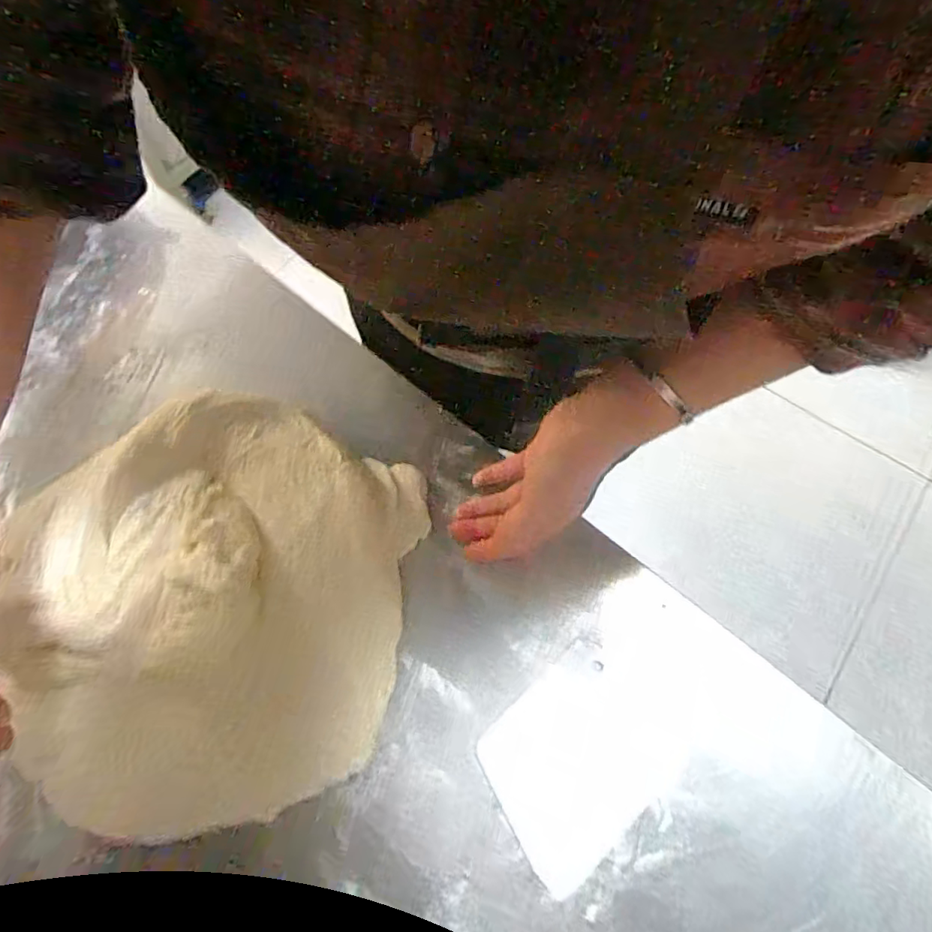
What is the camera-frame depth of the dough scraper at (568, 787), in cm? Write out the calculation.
Opposite edges: (677, 681), (521, 851)
True span parallel to the image plane ≈ 15.2 cm
Span in pixels = √((677 - 521)² + (851 - 681)²) = 231 px
Focal length ≈ 550 px
Distance = focal length · true span / span in pixels = 550 · 15.2 / 231 = 36.2 cm
